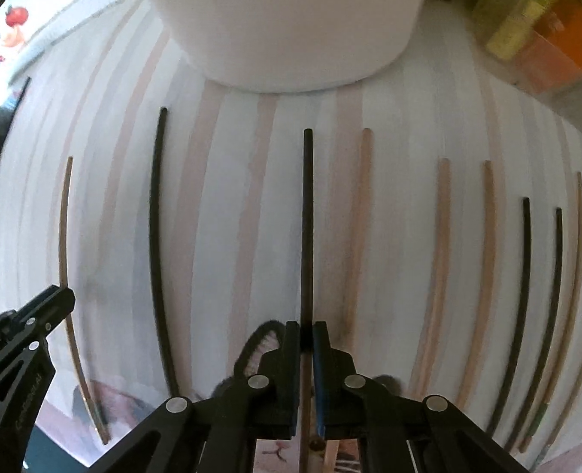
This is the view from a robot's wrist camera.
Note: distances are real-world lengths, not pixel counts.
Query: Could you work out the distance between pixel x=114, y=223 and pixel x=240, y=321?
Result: roughly 9.0cm
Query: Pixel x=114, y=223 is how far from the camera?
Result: roughly 12.5cm
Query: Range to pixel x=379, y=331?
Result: roughly 10.7cm
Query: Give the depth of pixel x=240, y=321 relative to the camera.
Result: roughly 11.4cm
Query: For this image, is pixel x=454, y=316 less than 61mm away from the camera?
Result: no
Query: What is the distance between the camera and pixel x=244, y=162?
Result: roughly 11.7cm
